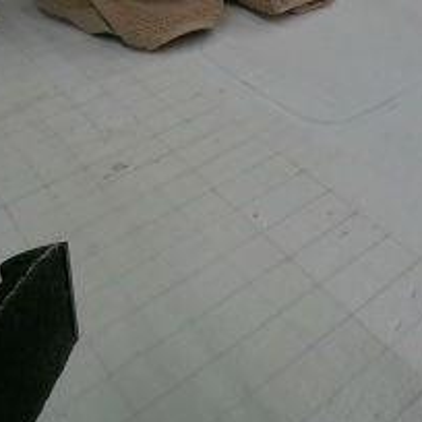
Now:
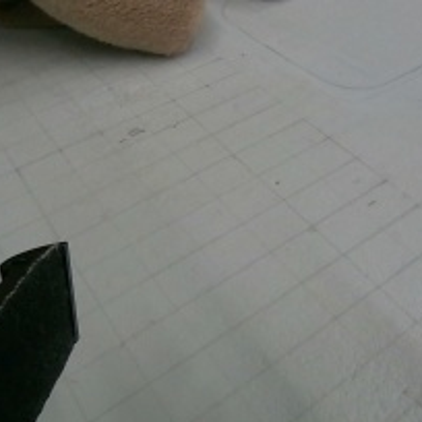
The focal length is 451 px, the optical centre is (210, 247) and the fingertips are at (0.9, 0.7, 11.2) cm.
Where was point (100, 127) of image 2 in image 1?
[84, 162]
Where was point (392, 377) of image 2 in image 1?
[364, 401]
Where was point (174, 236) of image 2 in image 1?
[158, 270]
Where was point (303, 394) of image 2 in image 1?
[281, 420]
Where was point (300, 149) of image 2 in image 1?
[277, 183]
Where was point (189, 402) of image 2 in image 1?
out of view
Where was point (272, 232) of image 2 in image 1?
[250, 264]
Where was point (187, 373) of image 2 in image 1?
[171, 403]
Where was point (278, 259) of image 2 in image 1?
[256, 290]
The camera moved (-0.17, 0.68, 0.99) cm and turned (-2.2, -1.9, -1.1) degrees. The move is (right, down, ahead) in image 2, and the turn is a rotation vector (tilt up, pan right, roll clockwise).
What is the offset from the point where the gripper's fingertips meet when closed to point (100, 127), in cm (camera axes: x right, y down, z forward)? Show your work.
Match in image 1: (84, 162)
Lens distortion: small, but the shift is too small to rely on once the turn is undone
Depth: about 24.5 cm
Right of the camera = (x - centre x) * depth / focal length = (100 - 210) * 24.5 / 451 = -6.0 cm
Down from the camera = (y - centre y) * depth / focal length = (127 - 247) * 24.5 / 451 = -6.5 cm
From the fingertips = (right, down, depth) - fingertips = (-6.0, -6.5, 24.5) - (0.9, 0.7, 11.2) = (-6.9, -7.2, 13.3) cm
Between the fingers? no
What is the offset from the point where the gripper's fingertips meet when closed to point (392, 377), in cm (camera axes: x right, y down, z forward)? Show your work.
Match in image 1: (364, 401)
Lens distortion: small
Corrected for the turn = (364, 401) rotated by (2.2, 1.9, 1.1) degrees = (376, 387)
Disparity in x = 376 - 392 = -16 px
Pixels from centre = 376 - 210 = 166 px
Depth = (focal length * move right - pixels from centre * move ahead) / disparity = (451 * (-0.17) - 166 * 0.99) / (-16) = (-76.67 - 164.34) / (-16) = -241.01 / (-16) = 15.1 cm
Right of the camera = (x - centre x) * depth / focal length = (392 - 210) * 15.1 / 451 = 6.1 cm
Down from the camera = (y - centre y) * depth / focal length = (377 - 247) * 15.1 / 451 = 4.4 cm
From the fingertips = (right, down, depth) - fingertips = (6.1, 4.4, 15.1) - (0.9, 0.7, 11.2) = (5.2, 3.7, 3.9) cm
Between the fingers? no
